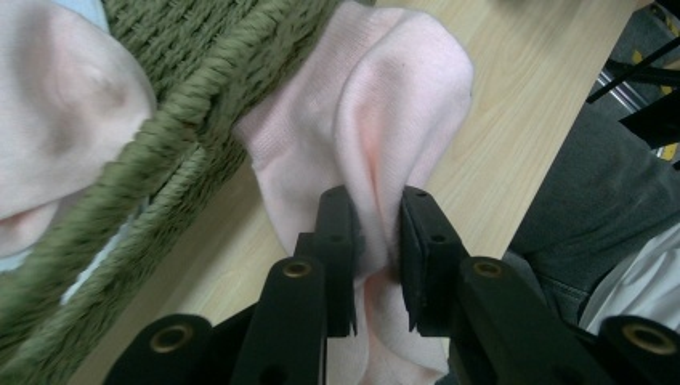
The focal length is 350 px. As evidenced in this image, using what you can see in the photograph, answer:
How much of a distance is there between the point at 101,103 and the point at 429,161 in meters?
0.144

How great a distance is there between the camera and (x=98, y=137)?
0.501 feet

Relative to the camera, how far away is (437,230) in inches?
3.24

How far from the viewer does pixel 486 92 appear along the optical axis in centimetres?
25.2

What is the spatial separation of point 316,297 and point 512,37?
279 mm

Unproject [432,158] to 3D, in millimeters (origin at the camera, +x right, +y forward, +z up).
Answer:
(33, 125, 12)

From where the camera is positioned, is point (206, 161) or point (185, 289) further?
point (185, 289)

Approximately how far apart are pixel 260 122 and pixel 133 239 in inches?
2.36

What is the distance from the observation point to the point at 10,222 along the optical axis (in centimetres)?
13.8

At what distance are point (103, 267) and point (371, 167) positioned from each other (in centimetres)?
9.3

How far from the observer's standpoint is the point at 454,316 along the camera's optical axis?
0.077m

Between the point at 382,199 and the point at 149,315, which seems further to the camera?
the point at 149,315

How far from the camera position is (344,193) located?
110 mm

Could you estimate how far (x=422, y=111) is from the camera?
0.328ft

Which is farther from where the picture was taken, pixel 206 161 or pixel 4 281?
pixel 206 161

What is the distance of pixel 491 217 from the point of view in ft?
0.800

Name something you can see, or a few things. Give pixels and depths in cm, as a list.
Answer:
- pale pink sock (377, 127): 10.6 cm
- basket (185, 137): 7.1 cm

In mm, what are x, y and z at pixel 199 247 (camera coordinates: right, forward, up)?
(-76, 188, -30)
